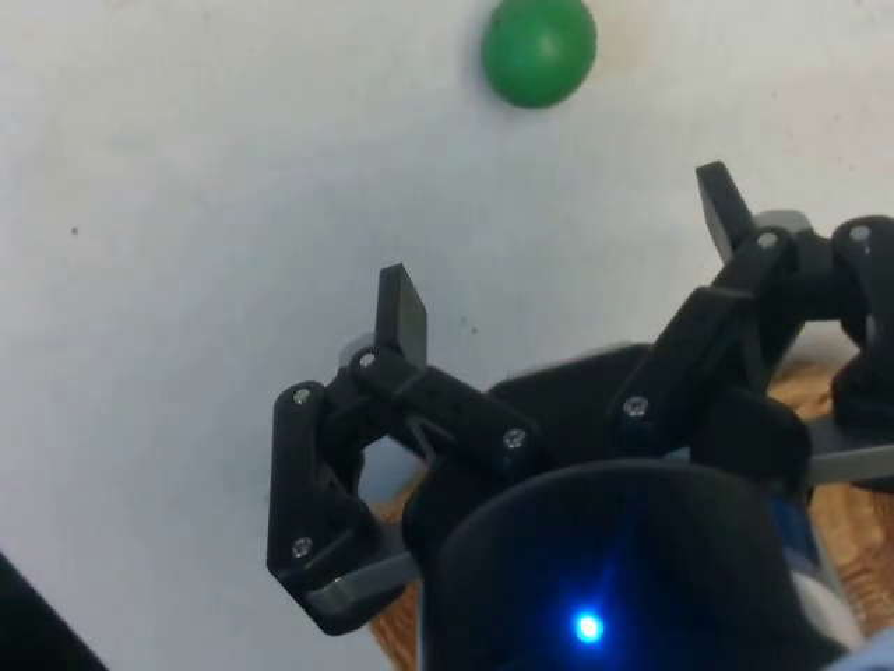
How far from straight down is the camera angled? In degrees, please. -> 34 degrees
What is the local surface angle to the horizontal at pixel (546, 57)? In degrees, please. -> 7 degrees
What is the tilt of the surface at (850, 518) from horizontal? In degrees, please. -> 4 degrees
